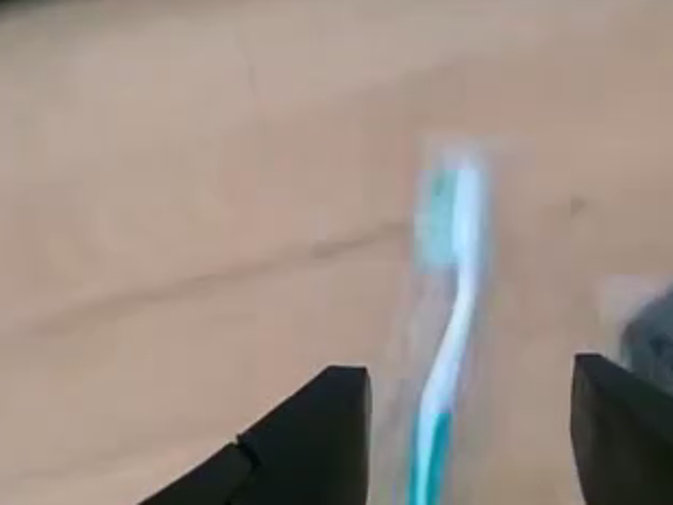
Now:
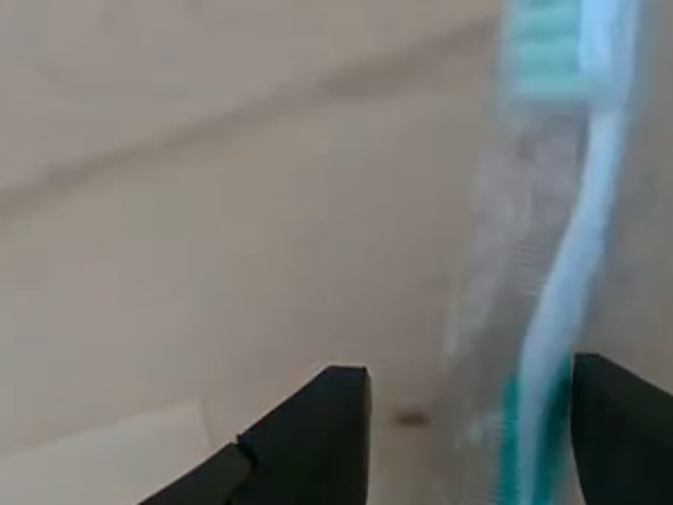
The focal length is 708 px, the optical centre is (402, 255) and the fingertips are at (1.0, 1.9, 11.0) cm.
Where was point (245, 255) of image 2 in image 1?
[242, 353]
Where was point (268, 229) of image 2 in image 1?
[259, 337]
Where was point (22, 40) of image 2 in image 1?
[104, 215]
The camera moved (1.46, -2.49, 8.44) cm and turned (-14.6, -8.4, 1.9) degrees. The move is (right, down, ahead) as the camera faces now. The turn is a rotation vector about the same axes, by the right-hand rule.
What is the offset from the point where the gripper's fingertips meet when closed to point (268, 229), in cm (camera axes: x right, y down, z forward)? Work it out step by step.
Match in image 1: (259, 337)
Lens distortion: small
With the camera's turn undone = (259, 337) rotated by (14.6, 8.4, -1.9) degrees = (365, 158)
Parallax in x = 365 - 268 = 97 px
Pixels from centre = 365 - 402 = -37 px
Depth = (focal length · move right - pixels from centre · move ahead) / parallax = (708 · 1.46 - (-37) · 8.44) / 97 = (1033.68 - (-312.28)) / 97 = 1345.96 / 97 = 13.9 cm
Right of the camera = (x - centre x) · depth / focal length = (268 - 402) · 13.9 / 708 = -2.6 cm
Down from the camera = (y - centre y) · depth / focal length = (229 - 255) · 13.9 / 708 = -0.5 cm
From the fingertips = (right, down, depth) - fingertips = (-2.6, -0.5, 13.9) - (1.0, 1.9, 11.0) = (-3.6, -2.4, 2.9) cm
Would the fingertips close on that exact spot? no
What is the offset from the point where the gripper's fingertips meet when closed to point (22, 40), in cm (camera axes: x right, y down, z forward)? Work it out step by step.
Match in image 1: (104, 215)
Lens distortion: small
With the camera's turn undone = (104, 215) rotated by (14.6, 8.4, -1.9) degrees = (206, 42)
Parallax in x = 206 - 22 = 184 px
Pixels from centre = 206 - 402 = -196 px
Depth = (focal length · move right - pixels from centre · move ahead) / parallax = (708 · 1.46 - (-196) · 8.44) / 184 = (1033.68 - (-1654.24)) / 184 = 2687.92 / 184 = 14.6 cm
Right of the camera = (x - centre x) · depth / focal length = (22 - 402) · 14.6 / 708 = -7.8 cm
Down from the camera = (y - centre y) · depth / focal length = (40 - 255) · 14.6 / 708 = -4.4 cm
From the fingertips = (right, down, depth) - fingertips = (-7.8, -4.4, 14.6) - (1.0, 1.9, 11.0) = (-8.8, -6.3, 3.6) cm
Would the fingertips close on that exact spot? no
